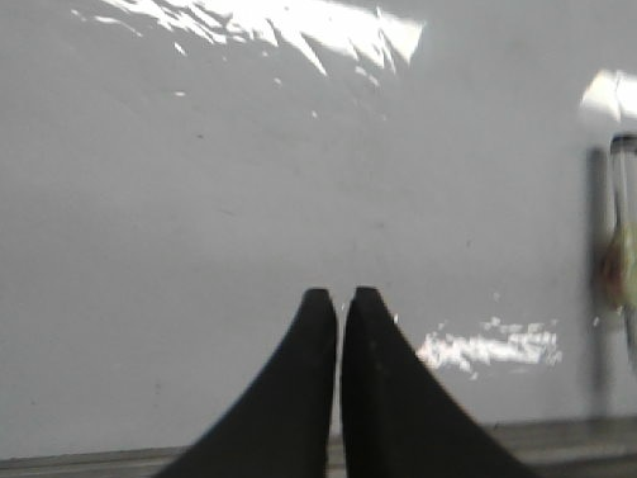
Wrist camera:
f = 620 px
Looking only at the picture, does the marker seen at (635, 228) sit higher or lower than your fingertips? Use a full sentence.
In the picture, the marker seen at (635, 228) appears higher than the fingertips.
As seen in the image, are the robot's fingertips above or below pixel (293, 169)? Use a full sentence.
In the image, the robot's fingertips are below pixel (293, 169).
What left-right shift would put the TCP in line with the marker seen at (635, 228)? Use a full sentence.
To line the gripper up with the marker seen at (635, 228), it needs to move 14.1 centimeters right.
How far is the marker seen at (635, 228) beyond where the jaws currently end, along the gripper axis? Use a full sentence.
Moving straight along its axis, the tool tip reaches the level of the marker seen at (635, 228) after 16.8 centimeters.
